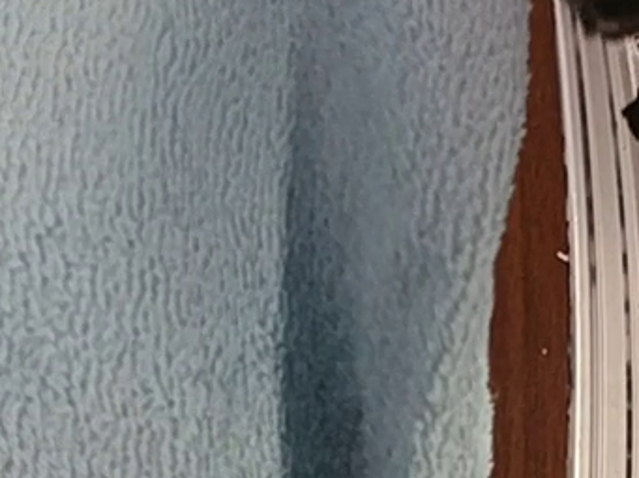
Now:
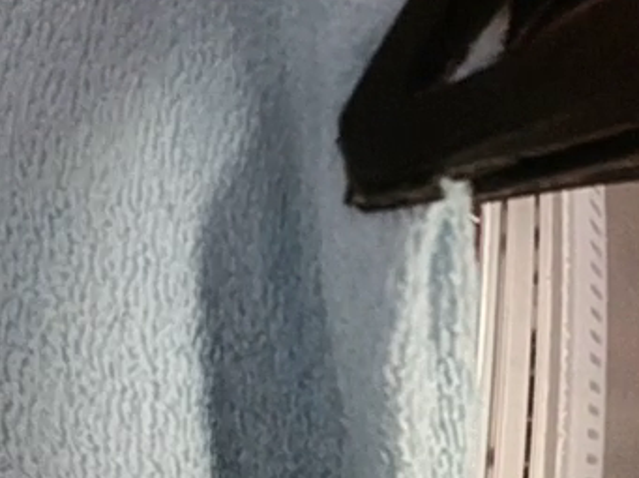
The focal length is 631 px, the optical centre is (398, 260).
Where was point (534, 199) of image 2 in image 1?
[620, 223]
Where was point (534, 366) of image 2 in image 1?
[631, 399]
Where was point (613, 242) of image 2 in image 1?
out of view
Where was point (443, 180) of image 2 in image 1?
moved
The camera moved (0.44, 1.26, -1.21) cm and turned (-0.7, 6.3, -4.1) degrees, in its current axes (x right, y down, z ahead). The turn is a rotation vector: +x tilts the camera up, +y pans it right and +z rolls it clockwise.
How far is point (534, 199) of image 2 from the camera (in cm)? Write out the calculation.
Same point in image 1: (620, 223)
Lens distortion: too large to triangulate
Depth by eye ≈ 24.7 cm
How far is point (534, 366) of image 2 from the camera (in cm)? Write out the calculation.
Same point in image 1: (631, 399)
Lens distortion: too large to triangulate
Depth by eye ≈ 22.9 cm
